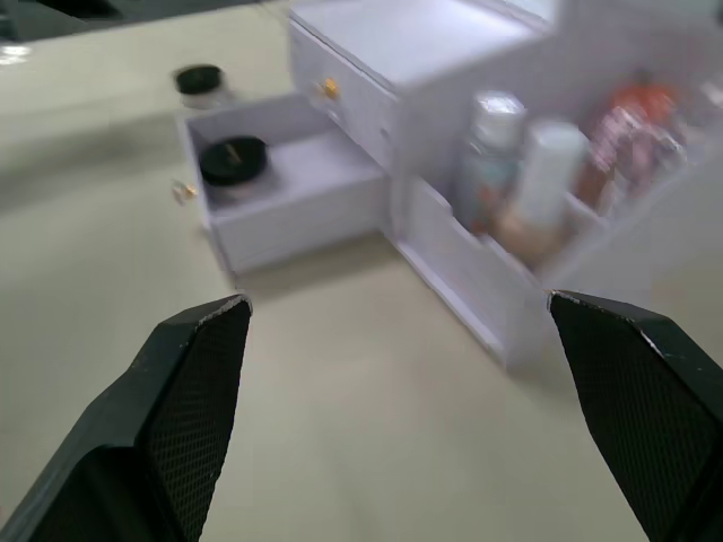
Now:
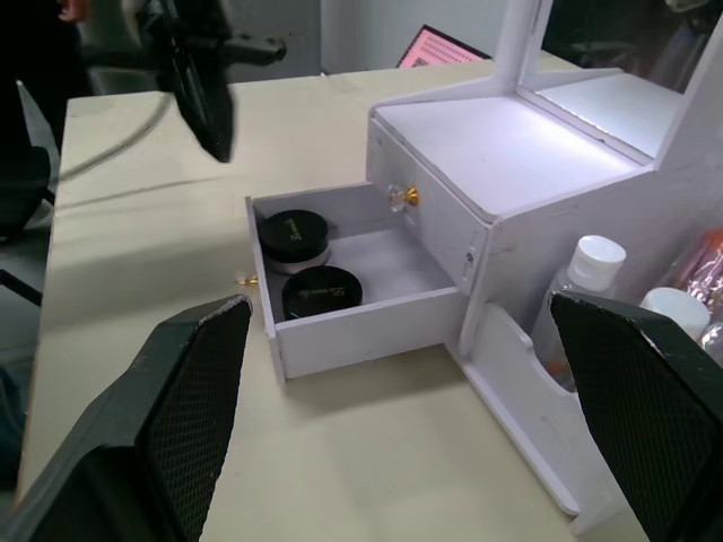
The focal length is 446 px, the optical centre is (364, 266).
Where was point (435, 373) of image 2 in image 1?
[373, 255]
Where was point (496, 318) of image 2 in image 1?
[418, 190]
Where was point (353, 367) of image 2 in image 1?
[296, 260]
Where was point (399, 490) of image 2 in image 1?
[343, 351]
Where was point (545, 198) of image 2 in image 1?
[446, 64]
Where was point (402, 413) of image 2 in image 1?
[343, 291]
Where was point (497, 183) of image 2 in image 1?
[402, 58]
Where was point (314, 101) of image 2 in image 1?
[244, 30]
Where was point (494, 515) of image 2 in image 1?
[428, 359]
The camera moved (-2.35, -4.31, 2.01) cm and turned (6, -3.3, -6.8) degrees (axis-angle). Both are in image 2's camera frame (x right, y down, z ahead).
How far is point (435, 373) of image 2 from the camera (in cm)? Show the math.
Match in image 1: (373, 255)
Lens distortion: small
Without the rotation = (373, 255) rotated by (-6, 3.3, 6.8) degrees = (397, 304)
Shift in y = 304 - 373 = -69 px
Pixels from centre = 304 - 266 = 38 px
Depth = (focal length * move down - pixels from centre * move ahead) / shift = (446 * (-4.31) - 38 * 2.01) / (-69) = (-1922.26 - 76.38) / (-69) = -1998.64 / (-69) = 29.0 cm
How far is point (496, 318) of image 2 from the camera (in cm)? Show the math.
Match in image 1: (418, 190)
Lens distortion: small
Without the rotation = (418, 190) rotated by (-6, 3.3, 6.8) degrees = (449, 245)
Shift in y = 245 - 318 = -73 px
Pixels from centre = 245 - 266 = -21 px
Depth = (focal length * move down - pixels from centre * move ahead) / shift = (446 * (-4.31) - (-21) * 2.01) / (-73) = (-1922.26 - (-42.21)) / (-73) = -1880.05 / (-73) = 25.8 cm
